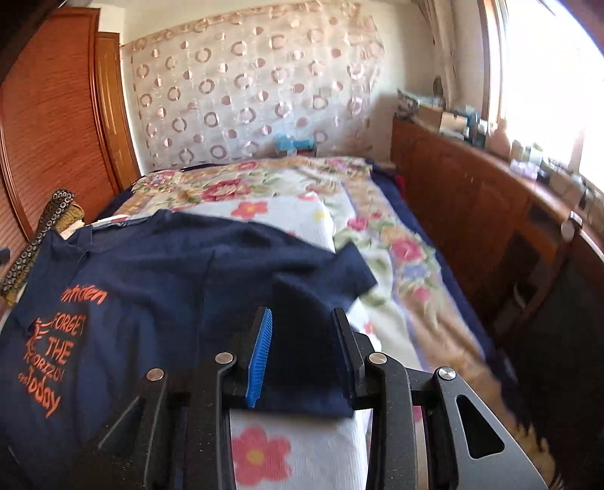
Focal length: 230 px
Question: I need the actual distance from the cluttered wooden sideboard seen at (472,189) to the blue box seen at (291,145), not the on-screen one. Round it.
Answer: I'd say 132 centimetres.

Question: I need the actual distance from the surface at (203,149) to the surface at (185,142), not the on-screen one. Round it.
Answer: I'd say 19 centimetres.

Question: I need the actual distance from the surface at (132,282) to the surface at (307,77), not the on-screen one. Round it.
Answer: I'd say 189 centimetres.

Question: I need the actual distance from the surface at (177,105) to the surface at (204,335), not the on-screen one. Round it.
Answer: I'd say 211 centimetres.

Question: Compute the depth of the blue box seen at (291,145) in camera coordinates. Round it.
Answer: About 168 centimetres from the camera.

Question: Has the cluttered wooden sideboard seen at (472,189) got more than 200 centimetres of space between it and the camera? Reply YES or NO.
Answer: NO

